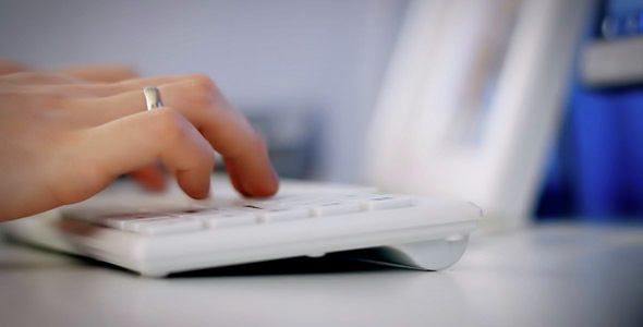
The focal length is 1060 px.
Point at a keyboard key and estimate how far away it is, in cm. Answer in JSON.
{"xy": [164, 226], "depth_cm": 25.9}
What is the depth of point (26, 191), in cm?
28.7
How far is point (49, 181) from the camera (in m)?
0.287
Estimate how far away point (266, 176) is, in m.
0.337
